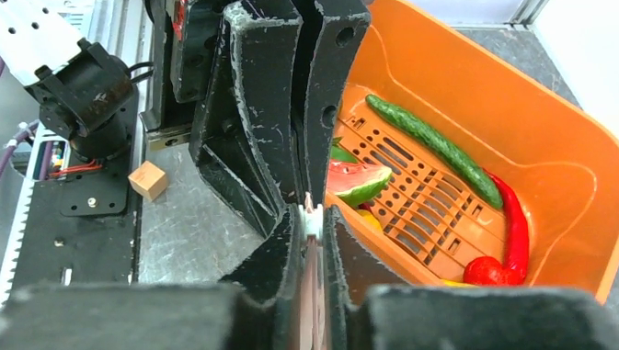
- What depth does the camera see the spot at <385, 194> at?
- It's about 50.5 centimetres away.
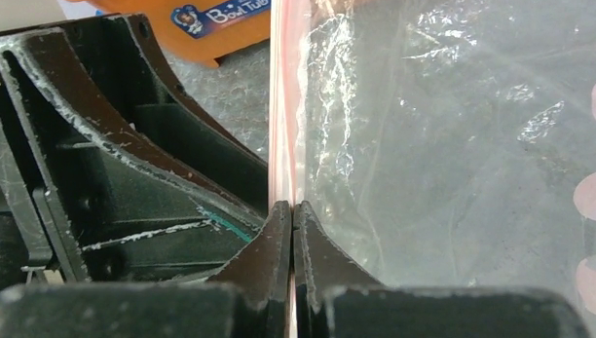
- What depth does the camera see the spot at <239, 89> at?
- It's about 44.9 centimetres away.
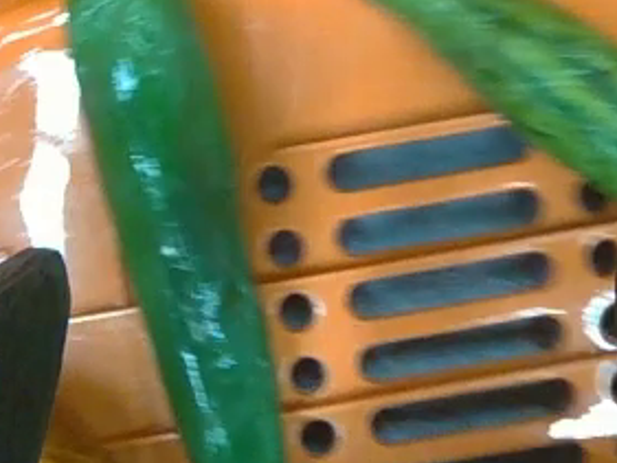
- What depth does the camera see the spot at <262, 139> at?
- It's about 23.3 centimetres away.
